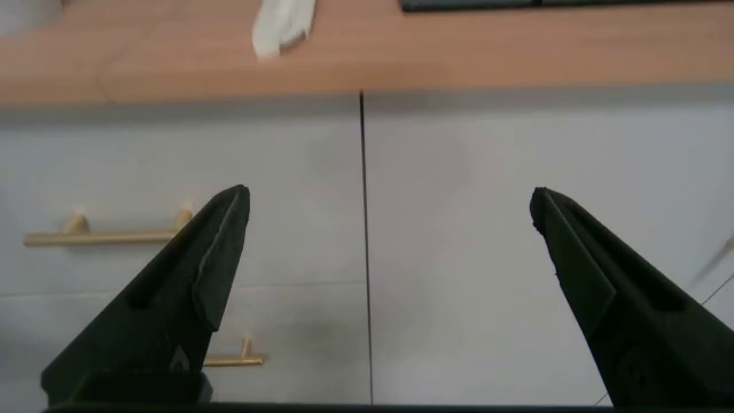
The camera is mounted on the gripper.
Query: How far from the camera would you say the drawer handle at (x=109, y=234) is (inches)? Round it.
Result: Roughly 12 inches from the viewpoint.
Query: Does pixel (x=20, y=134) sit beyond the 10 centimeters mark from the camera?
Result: yes
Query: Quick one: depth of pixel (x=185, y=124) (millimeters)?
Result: Roughly 235 millimeters.
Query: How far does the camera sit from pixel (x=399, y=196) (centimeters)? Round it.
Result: 29 centimeters or so.
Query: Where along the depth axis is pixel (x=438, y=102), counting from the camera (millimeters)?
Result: Looks like 230 millimeters.
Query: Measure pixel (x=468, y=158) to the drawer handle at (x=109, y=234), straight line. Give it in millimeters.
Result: approx 284 millimeters
